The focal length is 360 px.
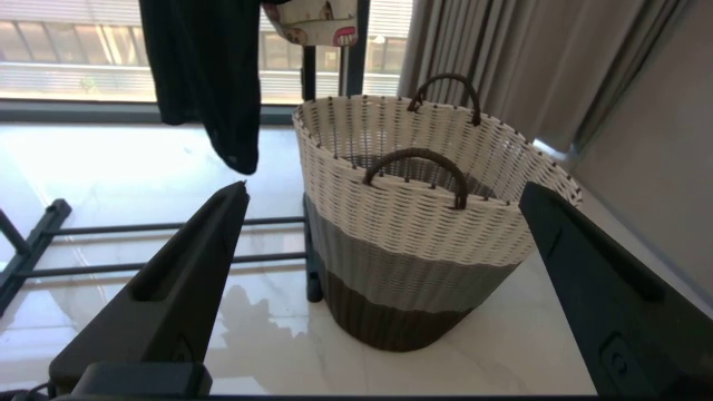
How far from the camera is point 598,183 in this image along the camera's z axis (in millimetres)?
2095

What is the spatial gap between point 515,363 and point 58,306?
55.48 inches

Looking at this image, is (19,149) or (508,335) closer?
(508,335)

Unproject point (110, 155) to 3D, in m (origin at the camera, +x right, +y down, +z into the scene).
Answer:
(-1.140, -0.211, 1.685)

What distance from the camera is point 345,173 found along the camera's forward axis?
671 mm

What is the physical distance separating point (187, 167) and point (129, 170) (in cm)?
24.9

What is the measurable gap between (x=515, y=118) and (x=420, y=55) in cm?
81.4

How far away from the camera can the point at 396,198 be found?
658mm

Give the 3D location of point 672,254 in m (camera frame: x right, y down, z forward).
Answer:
(1.490, 0.254, 1.658)

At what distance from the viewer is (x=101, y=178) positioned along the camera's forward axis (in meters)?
1.565

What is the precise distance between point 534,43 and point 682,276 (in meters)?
1.356

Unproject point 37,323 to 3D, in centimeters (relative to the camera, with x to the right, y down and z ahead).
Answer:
(-92.7, 36.3, 104.8)

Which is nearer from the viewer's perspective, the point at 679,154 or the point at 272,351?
the point at 272,351

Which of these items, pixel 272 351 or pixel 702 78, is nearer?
pixel 272 351

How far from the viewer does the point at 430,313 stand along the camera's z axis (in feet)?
2.893

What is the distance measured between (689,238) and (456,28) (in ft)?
4.760

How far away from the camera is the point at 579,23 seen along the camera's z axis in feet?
6.201

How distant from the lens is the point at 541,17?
188.7 cm

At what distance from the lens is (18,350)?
98.7 centimetres

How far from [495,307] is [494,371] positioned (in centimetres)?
21.6

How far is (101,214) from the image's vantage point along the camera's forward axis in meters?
1.410
